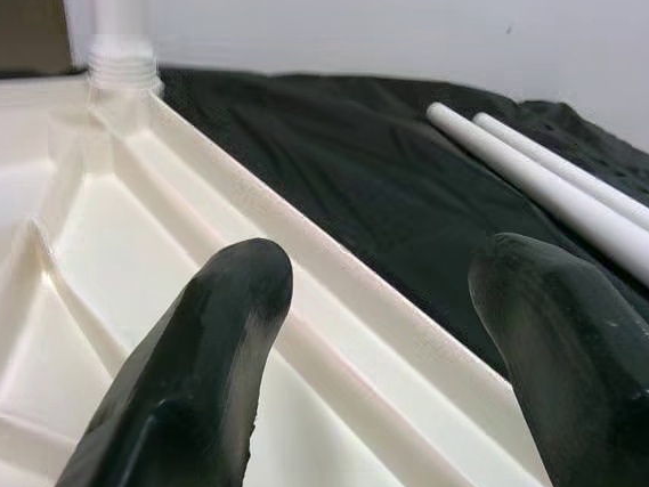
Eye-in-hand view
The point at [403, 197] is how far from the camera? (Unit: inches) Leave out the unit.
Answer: 14
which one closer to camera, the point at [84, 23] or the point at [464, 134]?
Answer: point at [84, 23]
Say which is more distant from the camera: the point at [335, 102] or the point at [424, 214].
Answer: point at [335, 102]
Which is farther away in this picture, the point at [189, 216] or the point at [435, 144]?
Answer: point at [435, 144]
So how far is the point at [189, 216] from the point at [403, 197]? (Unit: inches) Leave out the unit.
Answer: 6
